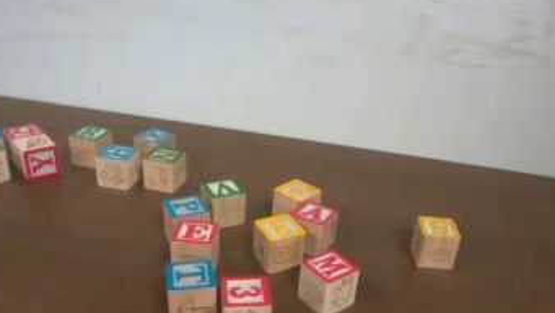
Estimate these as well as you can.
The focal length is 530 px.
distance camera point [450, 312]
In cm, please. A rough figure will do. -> Depth: 37 centimetres.
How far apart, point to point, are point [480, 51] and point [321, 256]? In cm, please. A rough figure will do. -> I get 32 centimetres.
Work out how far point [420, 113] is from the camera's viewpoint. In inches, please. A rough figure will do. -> Somewhere near 24 inches.
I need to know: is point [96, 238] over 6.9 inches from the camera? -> yes
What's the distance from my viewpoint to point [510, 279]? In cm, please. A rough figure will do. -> That's 41 centimetres.
